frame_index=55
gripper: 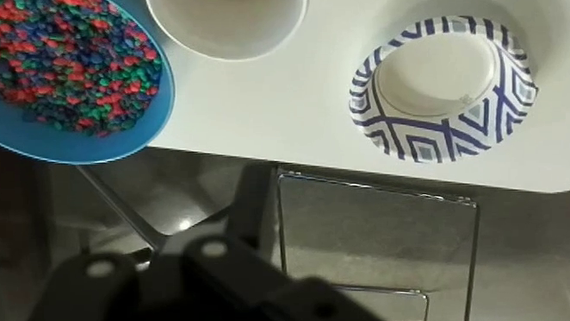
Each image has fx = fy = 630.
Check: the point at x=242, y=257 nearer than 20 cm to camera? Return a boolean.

True

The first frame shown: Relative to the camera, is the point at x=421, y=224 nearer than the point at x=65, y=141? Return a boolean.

False

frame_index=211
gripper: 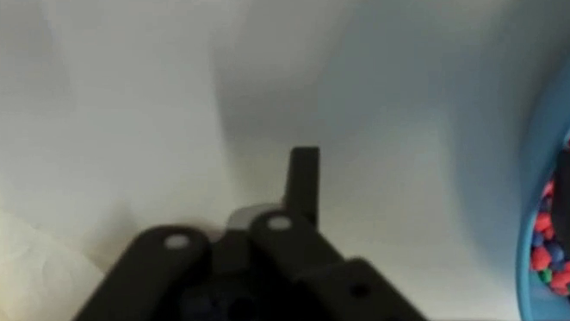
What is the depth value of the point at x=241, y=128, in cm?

Approximately 22.4 cm.

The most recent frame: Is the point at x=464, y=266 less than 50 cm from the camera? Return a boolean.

True

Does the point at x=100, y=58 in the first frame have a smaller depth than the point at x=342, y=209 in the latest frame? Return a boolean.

False

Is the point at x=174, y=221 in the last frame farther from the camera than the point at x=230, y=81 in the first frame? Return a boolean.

False

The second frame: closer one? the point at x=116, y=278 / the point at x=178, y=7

The point at x=116, y=278.

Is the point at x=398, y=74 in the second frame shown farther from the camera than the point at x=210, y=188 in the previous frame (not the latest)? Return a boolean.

False

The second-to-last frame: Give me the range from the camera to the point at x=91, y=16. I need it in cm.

Approximately 46.5 cm.

